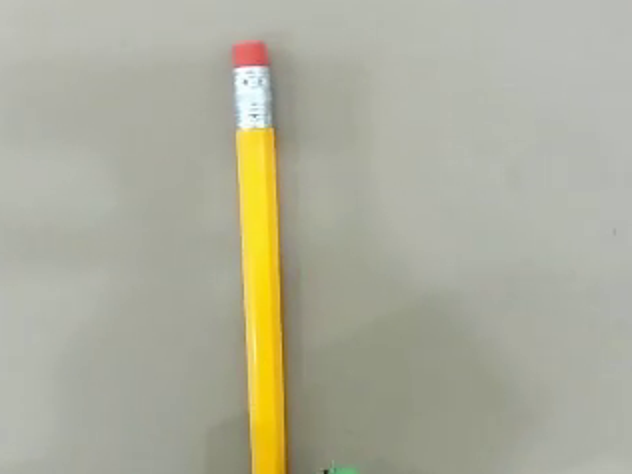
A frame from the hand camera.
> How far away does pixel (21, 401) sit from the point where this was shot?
Approximately 161 mm.
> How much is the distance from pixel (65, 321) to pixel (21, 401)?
25 mm or so.
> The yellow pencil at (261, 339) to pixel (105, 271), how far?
Somewhere around 38 mm.
